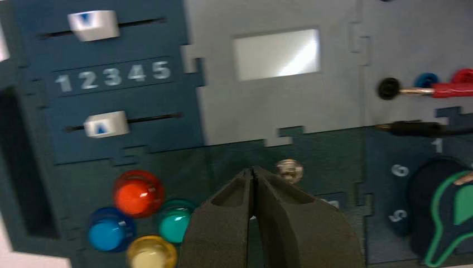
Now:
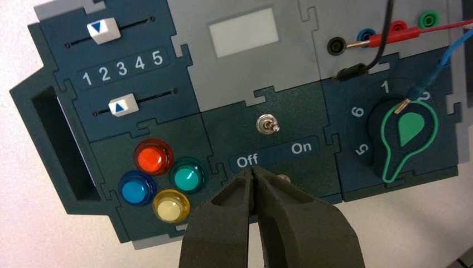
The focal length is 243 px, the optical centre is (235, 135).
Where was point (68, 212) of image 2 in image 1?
[15, 249]
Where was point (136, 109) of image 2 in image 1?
[124, 131]
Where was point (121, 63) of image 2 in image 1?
[110, 70]
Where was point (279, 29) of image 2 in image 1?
[321, 57]
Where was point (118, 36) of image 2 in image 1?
[115, 34]
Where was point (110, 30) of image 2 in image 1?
[105, 25]
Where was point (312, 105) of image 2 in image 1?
[347, 156]
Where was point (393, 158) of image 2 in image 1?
[442, 238]
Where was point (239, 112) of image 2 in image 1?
[255, 152]
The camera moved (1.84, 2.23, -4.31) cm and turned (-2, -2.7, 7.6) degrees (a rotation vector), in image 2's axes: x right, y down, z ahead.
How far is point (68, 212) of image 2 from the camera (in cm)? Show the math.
Same point in image 1: (15, 249)
Lens distortion: small
Without the rotation = (15, 249) rotated by (2, 2.7, -7.6) degrees = (54, 260)
Shift in y = 260 - 212 = 48 px
Pixels from centre = 260 - 135 = 125 px
Depth = (focal length · move down - pixels from centre · move ahead) / shift = (243 · 2.23 - 125 · (-4.31)) / 48 = (541.89 - (-538.75)) / 48 = 1080.64 / 48 = 22.5 cm
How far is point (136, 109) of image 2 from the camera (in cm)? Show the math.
Same point in image 1: (124, 131)
Lens distortion: small
Without the rotation = (124, 131) rotated by (2, 2.7, -7.6) degrees = (137, 136)
Shift in y = 136 - 109 = 27 px
Pixels from centre = 136 - 135 = 1 px
Depth = (focal length · move down - pixels from centre · move ahead) / shift = (243 · 2.23 - 1 · (-4.31)) / 27 = (541.89 - (-4.31)) / 27 = 546.2 / 27 = 20.2 cm
